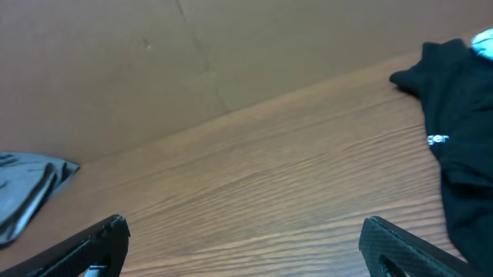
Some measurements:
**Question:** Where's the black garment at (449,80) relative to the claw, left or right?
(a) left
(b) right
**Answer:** (b)

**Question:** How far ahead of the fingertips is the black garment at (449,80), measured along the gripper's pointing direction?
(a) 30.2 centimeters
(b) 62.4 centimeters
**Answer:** (a)

